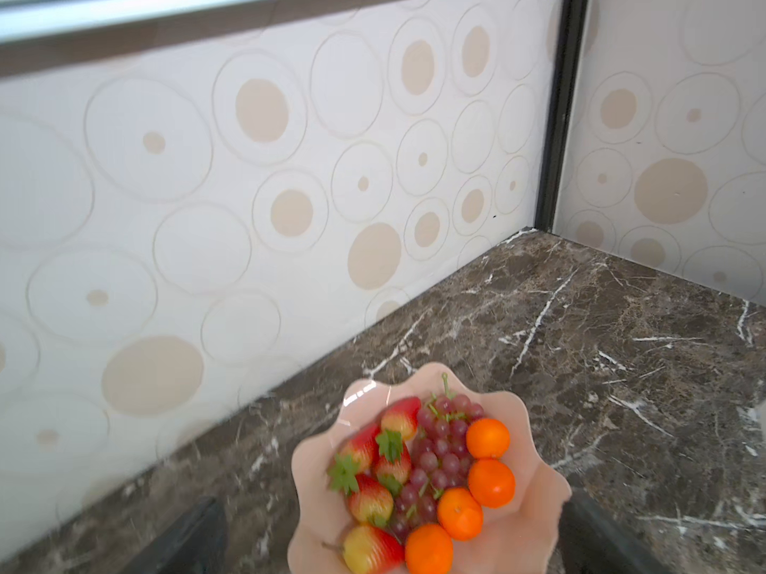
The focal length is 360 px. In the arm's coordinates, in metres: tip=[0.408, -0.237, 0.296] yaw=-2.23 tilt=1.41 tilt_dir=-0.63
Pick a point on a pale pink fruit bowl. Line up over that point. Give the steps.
Pale pink fruit bowl: pixel (493, 573)
Where the gripper would land: below the image
Error right in the image ~ 0.054 m
Error up in the image ~ 0.074 m
Image right, in the arm's axes = (cos(yaw), sin(yaw)) = (cos(-2.23), sin(-2.23)) = (-0.612, -0.790)
Image up, in the arm's axes = (-sin(yaw), cos(yaw)) = (0.790, -0.612)
Move = error right * image right + error up * image up = 0.054 * (-0.612, -0.790) + 0.074 * (0.790, -0.612) = (0.025, -0.088) m
New position = tip + move = (0.408, -0.237) + (0.025, -0.088) = (0.433, -0.325) m
Length of the move = sqrt(0.025**2 + (-0.088)**2) = 0.091 m
Lined up already (within 0.02 m)? 0.091 >= 0.02, so no
